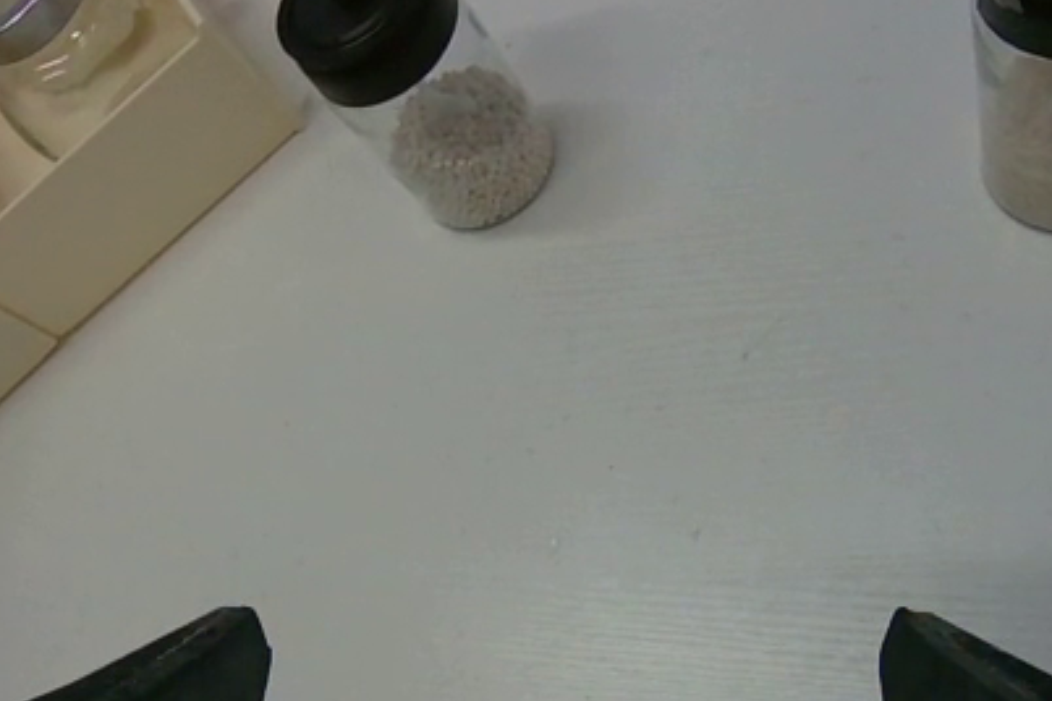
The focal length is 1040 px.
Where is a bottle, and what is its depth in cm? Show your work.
Pixel: (380, 32)
Endpoints: (331, 102), (463, 3)
Size in the image = √((463 − 331)² + (102 − 3)²) = 165 px
Physical size ≈ 5.8 cm
Depth = focal length × physical size ÷ size in the image = 1040 × 5.8 ÷ 165 = 36.6 cm
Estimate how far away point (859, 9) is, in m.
0.400
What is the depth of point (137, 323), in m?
0.504
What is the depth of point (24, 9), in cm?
43.4
